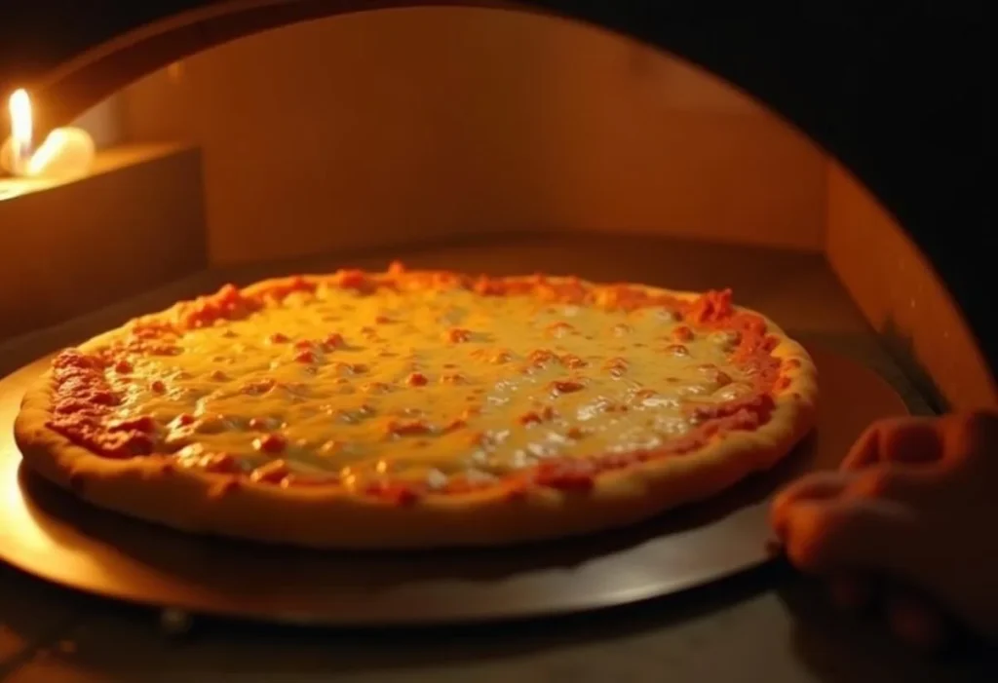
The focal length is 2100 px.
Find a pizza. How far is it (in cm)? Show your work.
Location: (416, 408)
Opposite edges: (15, 426), (812, 396)
Apparent size = √((812 − 15)² + (426 − 396)²) = 798 px
Actual size ≈ 32.0 cm
Distance = focal length × actual size ÷ apparent size = 2100 × 32.0 ÷ 798 = 84.2 cm
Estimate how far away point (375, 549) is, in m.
0.74
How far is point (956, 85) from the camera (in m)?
0.73
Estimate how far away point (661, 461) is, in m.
0.78
